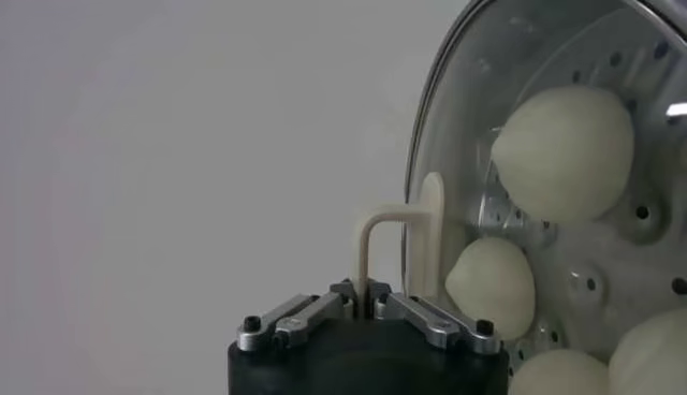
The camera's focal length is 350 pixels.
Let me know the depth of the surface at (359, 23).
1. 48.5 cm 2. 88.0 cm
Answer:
1. 48.5 cm
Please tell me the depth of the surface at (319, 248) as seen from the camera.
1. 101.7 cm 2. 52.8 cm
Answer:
2. 52.8 cm
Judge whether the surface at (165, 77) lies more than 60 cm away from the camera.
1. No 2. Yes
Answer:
1. No
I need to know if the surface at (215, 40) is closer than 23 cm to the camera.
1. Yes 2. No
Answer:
2. No
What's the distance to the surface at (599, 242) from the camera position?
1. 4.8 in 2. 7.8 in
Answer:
2. 7.8 in
